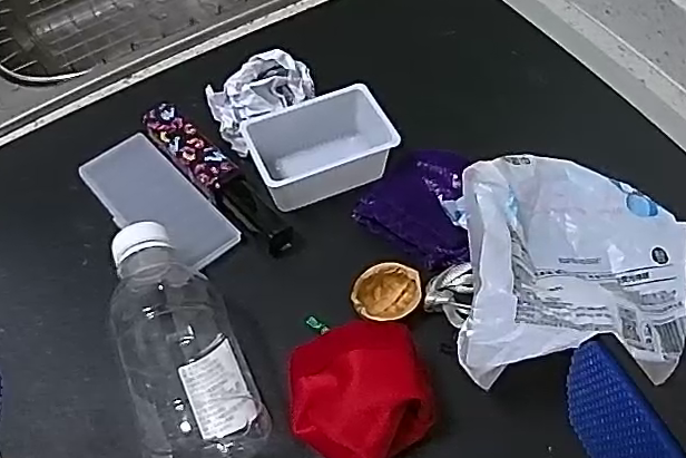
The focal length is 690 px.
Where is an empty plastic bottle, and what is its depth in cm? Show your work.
Pixel: (186, 360)
Edges: (120, 365), (229, 321)
Span in pixels = sqrt((229 - 120)^2 + (365 - 321)^2) = 118 px
True span: about 5.8 cm
Depth = focal length * true span / span in pixels = 690 * 5.8 / 118 = 33.9 cm
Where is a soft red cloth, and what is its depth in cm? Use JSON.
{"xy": [364, 399], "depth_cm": 27.1}
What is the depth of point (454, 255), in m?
0.357
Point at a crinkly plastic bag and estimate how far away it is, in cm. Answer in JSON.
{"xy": [570, 271], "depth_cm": 30.4}
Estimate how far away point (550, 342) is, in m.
0.251
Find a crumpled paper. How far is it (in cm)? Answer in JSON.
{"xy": [264, 84], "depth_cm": 40.0}
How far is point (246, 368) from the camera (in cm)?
32.8
